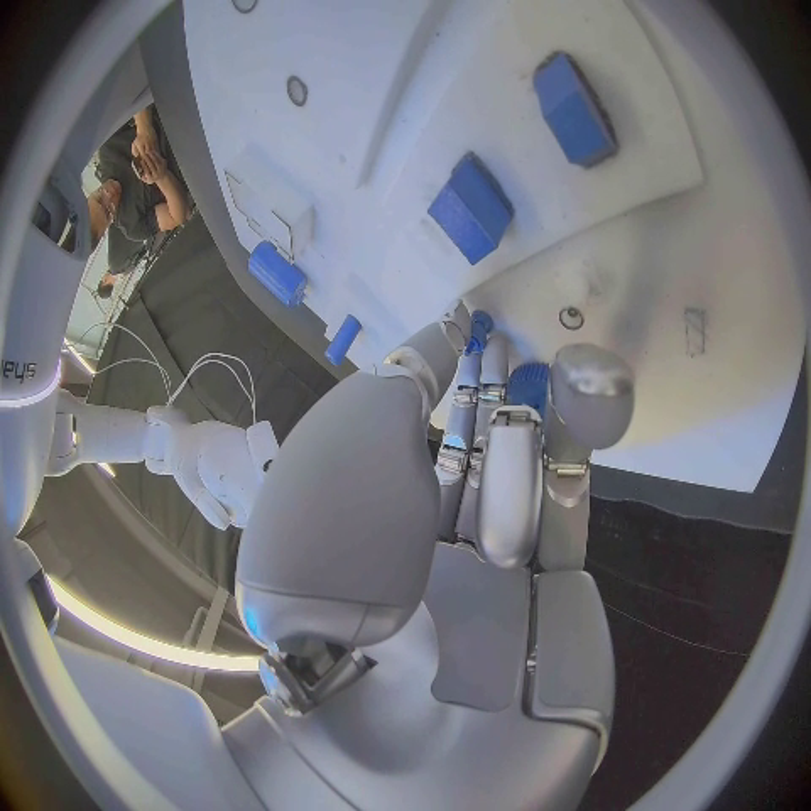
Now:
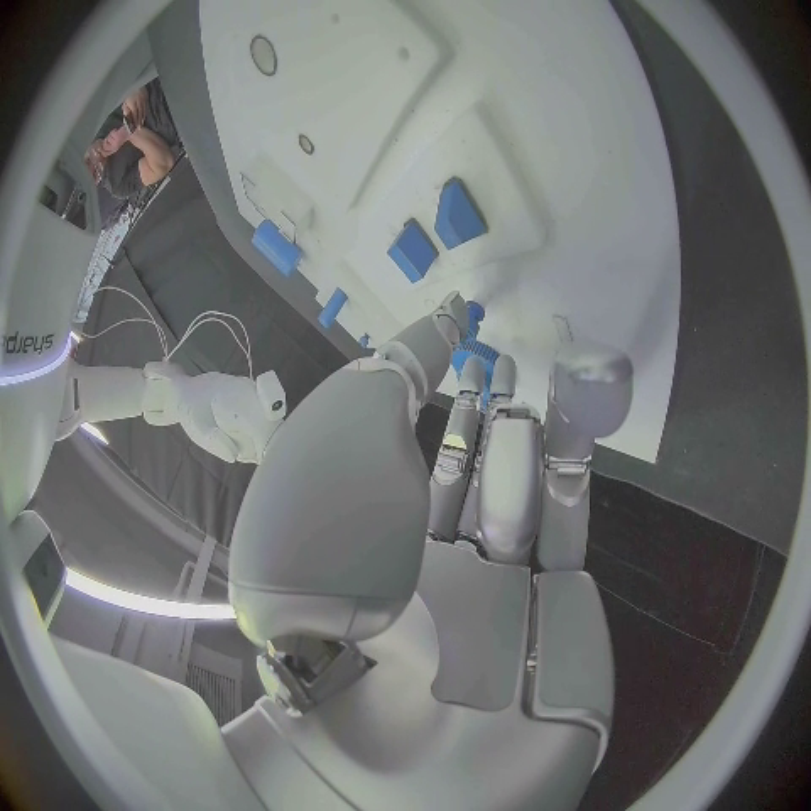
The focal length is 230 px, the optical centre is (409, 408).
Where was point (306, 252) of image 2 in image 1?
[310, 277]
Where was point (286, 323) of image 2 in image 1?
[300, 371]
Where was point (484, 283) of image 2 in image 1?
[579, 265]
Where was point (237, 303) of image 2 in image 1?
[250, 350]
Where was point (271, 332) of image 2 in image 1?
[285, 379]
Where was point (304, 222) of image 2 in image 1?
[304, 228]
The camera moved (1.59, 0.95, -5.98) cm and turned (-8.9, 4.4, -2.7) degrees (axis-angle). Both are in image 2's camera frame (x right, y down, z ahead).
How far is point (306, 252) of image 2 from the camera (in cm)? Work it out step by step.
In image 1: (310, 277)
Lens distortion: too large to triangulate
Estimated depth ≈ 24.0 cm
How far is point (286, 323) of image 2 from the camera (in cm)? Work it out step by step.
In image 1: (300, 371)
Lens distortion: too large to triangulate
Estimated depth ≈ 109.4 cm
